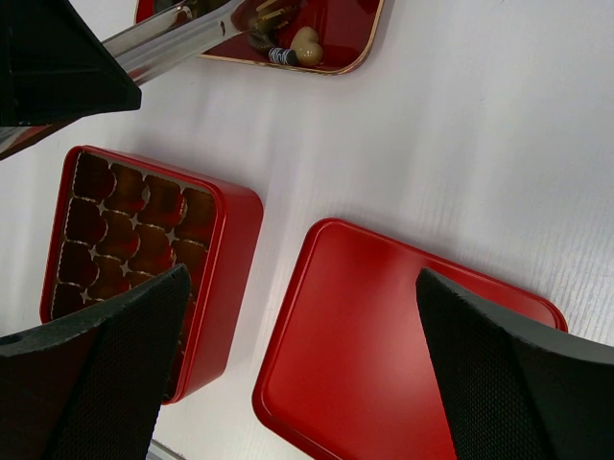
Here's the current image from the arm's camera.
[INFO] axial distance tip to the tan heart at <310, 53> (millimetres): 208
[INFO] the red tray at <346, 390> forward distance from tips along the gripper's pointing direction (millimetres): 10
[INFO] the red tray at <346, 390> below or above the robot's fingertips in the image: below
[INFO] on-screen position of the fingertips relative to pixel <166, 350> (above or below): above
